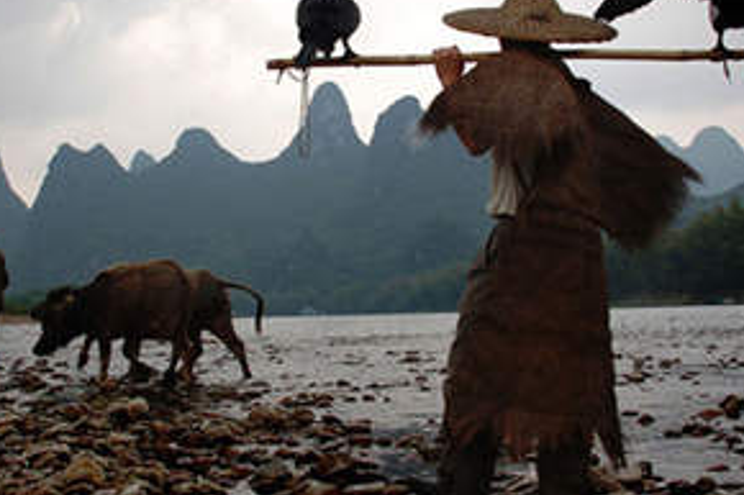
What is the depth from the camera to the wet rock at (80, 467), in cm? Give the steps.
Edge pixels: (61, 473), (106, 474)
Real span across the view: about 28.3 cm
Apparent span = sqrt((106 - 61)^2 + (474 - 473)^2) = 45 px
Focal length: about 760 px
Distance = focal length * real span / apparent span = 760 * 28.3 / 45 = 478.0 cm
